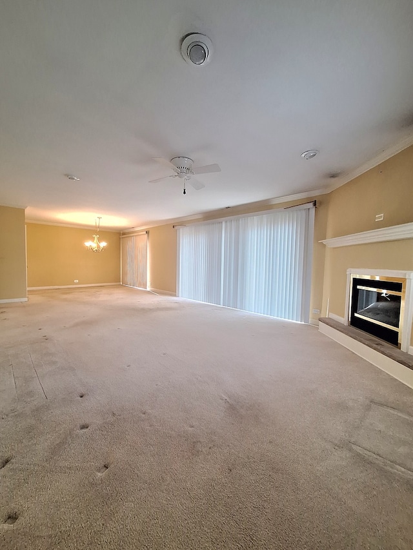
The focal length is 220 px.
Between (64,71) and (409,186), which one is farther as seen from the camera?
(409,186)

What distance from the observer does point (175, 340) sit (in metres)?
3.45

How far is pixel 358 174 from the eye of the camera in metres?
3.38

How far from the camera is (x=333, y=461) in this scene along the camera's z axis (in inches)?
54.4

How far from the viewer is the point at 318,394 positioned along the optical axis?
209cm

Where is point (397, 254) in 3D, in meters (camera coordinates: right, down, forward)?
(2.29, -0.25, 2.65)

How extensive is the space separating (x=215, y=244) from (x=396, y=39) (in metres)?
5.02

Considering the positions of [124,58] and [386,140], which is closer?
[124,58]

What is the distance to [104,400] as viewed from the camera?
1.95 meters

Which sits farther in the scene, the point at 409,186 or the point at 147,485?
the point at 409,186

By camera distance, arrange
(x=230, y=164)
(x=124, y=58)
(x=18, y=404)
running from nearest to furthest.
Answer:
1. (x=124, y=58)
2. (x=18, y=404)
3. (x=230, y=164)

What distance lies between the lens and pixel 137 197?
16.0 ft

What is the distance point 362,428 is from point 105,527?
176cm

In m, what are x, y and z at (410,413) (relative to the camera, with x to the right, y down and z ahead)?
(1.69, 1.15, 1.84)

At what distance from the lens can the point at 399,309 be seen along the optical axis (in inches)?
104

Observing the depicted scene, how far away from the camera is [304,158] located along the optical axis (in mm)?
3000

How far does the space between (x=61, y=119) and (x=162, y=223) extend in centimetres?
581

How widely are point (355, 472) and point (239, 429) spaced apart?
72cm

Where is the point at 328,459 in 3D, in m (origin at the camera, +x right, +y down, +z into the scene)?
(0.77, 1.16, 1.39)

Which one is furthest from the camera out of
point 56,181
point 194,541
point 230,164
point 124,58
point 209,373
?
point 56,181

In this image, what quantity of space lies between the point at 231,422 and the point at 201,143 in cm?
288

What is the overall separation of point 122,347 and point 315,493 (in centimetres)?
264

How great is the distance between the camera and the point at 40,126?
7.66 ft
